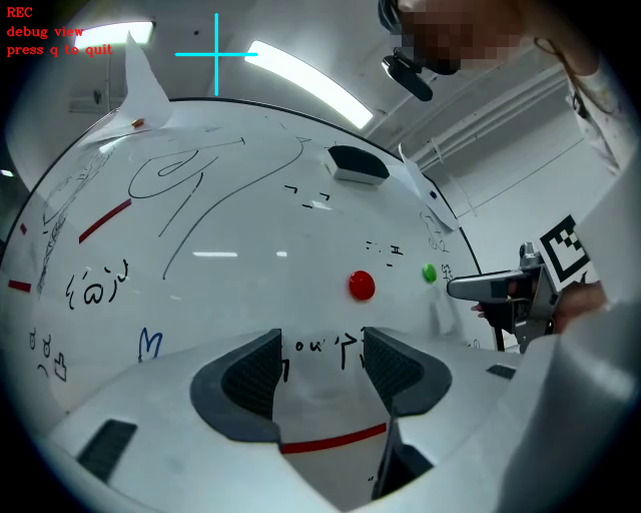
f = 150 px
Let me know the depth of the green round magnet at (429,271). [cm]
20.4 centimeters or so.
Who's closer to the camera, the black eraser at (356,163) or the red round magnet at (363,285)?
The nearer one is the red round magnet.
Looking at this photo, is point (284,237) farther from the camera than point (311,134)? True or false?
False.
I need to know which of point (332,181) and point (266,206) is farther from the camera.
The farther one is point (332,181).
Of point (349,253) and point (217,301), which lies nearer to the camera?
Point (217,301) is in front.
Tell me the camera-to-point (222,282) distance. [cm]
I'd estimate 10.5 centimeters.
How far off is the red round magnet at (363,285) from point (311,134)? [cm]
I get 32.4 centimeters.
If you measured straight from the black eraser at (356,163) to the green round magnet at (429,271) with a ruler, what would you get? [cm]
roughly 20.2 centimeters
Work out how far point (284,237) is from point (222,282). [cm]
Straight line: 6.8 centimeters.
